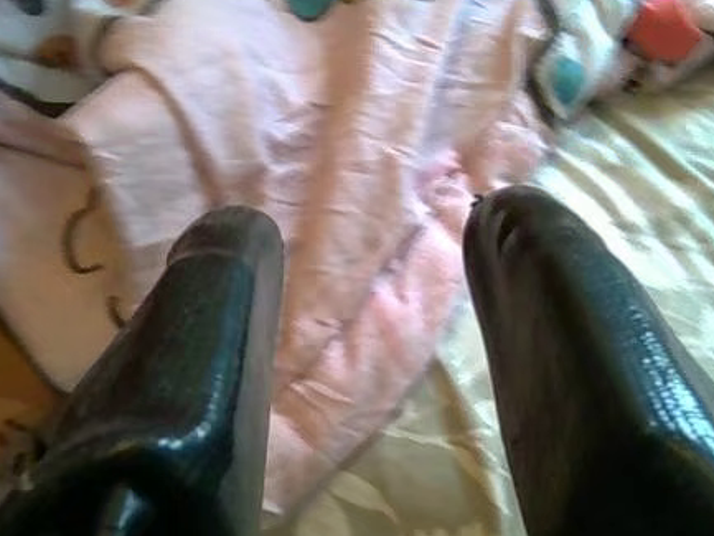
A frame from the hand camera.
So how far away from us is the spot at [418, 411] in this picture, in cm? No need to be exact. Looks like 33 centimetres.
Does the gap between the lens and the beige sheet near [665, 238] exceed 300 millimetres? Yes.
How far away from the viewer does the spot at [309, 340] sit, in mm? Approximately 325 millimetres.
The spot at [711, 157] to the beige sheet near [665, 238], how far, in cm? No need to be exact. Around 8 centimetres.
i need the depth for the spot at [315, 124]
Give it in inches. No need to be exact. 14 inches from the camera.
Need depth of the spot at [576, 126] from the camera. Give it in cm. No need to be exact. I'd estimate 45 centimetres.
